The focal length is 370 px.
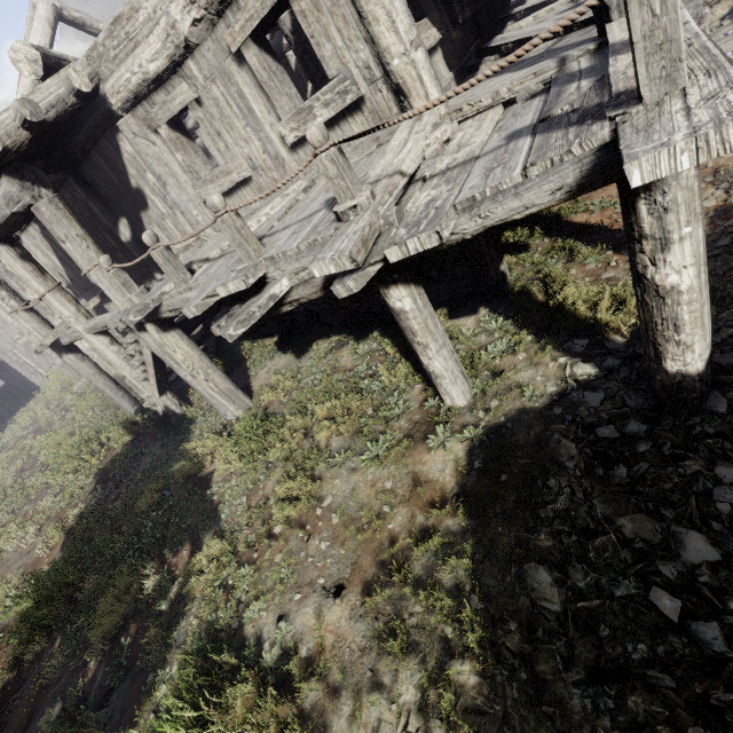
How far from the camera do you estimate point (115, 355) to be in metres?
7.91

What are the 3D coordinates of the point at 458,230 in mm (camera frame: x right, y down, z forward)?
(740, -1089, 2941)

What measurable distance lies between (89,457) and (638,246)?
12785 millimetres

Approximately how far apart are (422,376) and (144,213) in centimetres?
684

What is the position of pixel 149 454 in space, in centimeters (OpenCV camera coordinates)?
(-511, 206, 863)

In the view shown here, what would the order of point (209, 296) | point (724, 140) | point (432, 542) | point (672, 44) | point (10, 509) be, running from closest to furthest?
point (724, 140) → point (672, 44) → point (432, 542) → point (209, 296) → point (10, 509)

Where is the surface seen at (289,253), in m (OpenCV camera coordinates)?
(-0.81, -1.19, 3.86)

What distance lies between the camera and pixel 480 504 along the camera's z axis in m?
3.61

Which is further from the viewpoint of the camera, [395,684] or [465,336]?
[465,336]

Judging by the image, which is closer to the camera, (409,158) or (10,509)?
(409,158)

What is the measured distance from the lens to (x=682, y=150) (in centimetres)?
168

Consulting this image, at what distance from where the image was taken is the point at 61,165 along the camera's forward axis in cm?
691

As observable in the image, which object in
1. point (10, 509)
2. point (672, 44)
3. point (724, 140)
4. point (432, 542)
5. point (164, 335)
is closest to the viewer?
point (724, 140)

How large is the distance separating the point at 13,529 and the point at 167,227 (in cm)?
915

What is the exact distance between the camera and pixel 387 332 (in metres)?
6.62

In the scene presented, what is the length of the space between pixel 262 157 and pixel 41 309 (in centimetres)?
1197

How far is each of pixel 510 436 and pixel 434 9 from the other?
6.43m

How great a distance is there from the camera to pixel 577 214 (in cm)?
607

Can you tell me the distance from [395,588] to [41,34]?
48.9 feet

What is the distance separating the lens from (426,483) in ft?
13.7

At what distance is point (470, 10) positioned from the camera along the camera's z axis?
257 inches

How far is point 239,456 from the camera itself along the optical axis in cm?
643

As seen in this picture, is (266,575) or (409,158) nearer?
(409,158)
